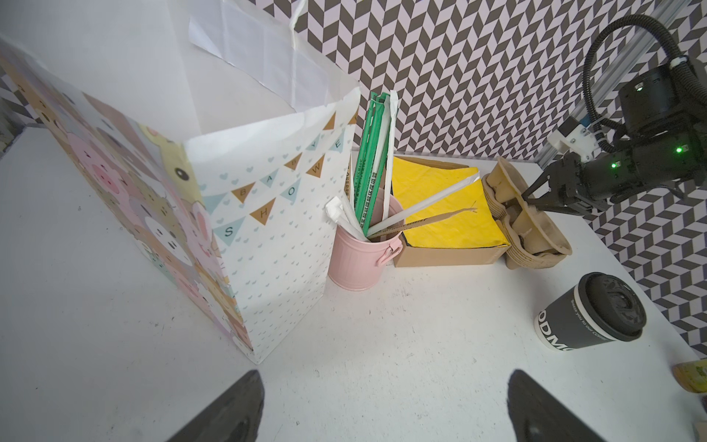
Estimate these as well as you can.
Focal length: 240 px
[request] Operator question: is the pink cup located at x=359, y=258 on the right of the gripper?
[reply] no
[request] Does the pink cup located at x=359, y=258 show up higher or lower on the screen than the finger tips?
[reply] higher
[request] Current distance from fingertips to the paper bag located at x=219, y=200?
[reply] ~101 millimetres
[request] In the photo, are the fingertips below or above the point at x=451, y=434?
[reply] above
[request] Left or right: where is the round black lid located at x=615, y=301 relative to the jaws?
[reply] right
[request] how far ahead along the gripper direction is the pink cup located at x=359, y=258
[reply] ~215 millimetres
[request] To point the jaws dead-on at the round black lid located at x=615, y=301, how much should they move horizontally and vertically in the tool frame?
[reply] 313 millimetres right and 122 millimetres down
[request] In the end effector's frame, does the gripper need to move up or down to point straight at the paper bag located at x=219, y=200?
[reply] up
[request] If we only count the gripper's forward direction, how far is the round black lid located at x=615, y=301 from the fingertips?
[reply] ~196 millimetres
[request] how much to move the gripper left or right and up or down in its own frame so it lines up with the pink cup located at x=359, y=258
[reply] 23 millimetres left and 73 millimetres down
